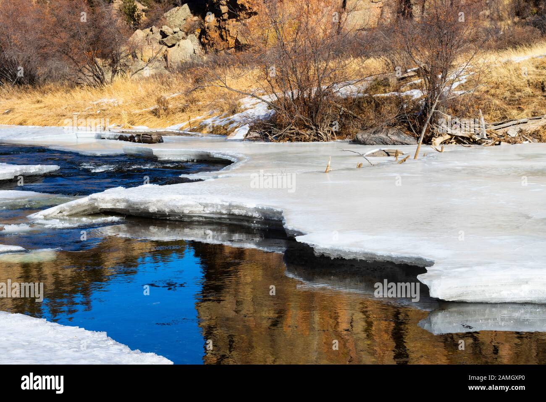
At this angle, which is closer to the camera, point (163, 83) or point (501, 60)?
point (501, 60)

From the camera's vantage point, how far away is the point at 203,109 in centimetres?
2205

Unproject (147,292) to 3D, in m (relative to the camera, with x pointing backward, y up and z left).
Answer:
(-5.16, -0.76, 1.04)

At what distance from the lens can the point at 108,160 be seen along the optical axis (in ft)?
44.7

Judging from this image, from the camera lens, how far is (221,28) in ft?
117

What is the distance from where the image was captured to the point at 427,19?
49.8ft

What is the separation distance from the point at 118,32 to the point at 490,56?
19.6 metres

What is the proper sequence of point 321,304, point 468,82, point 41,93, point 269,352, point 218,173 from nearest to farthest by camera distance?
point 269,352
point 321,304
point 218,173
point 468,82
point 41,93

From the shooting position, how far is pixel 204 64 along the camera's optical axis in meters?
25.5

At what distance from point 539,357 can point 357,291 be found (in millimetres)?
1650

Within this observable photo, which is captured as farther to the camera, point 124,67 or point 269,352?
point 124,67

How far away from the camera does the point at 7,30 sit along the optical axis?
1280 inches

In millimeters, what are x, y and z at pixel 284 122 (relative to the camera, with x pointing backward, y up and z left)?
(-16641, 2100, -319)

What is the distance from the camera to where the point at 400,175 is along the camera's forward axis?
368 inches

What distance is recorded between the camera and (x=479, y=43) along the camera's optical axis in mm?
17797

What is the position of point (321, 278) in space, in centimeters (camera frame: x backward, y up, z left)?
(-548, -68, -43)

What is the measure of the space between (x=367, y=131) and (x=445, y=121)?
6.51 feet

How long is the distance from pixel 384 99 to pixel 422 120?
182 centimetres

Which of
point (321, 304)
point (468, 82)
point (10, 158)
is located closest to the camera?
point (321, 304)

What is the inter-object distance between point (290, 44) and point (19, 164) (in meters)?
7.32

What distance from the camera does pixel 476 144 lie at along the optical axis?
1427cm

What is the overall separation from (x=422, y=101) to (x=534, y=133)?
2.75m

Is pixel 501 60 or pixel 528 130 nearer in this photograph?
pixel 528 130
